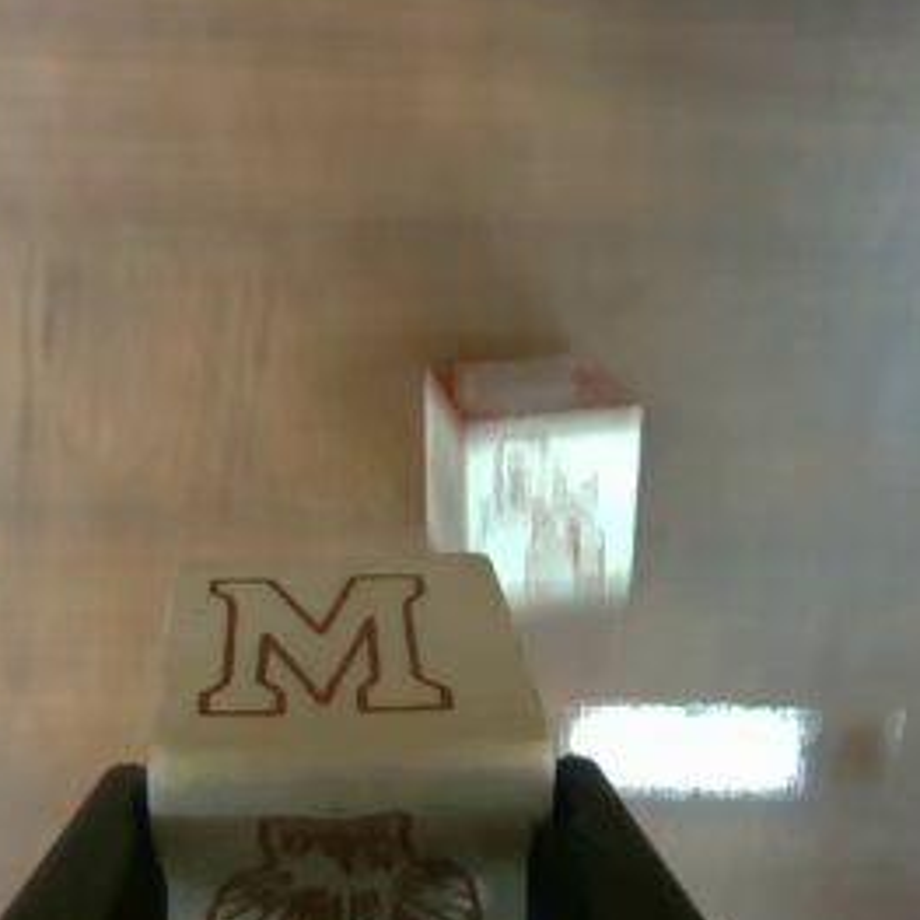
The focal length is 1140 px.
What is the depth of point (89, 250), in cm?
18.7
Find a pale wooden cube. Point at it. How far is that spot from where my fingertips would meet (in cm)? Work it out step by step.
Where the fingertips would meet: at (341, 828), depth: about 9.5 cm
Pale wooden cube: at (351, 736), depth: about 8.8 cm
Ahead = object depth - fingertip depth = 8.8 - 9.5 = -0.7 cm
Right of the fingertips: about 0.1 cm
Down from the fingertips: about -1.0 cm
Total distance = sqrt(ahead^2 + right^2 + down^2) = sqrt((-0.7)^2 + 0.1^2 + (-1.0)^2) = 1.2 cm
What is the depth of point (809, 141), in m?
0.198
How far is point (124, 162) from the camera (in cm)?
18.2
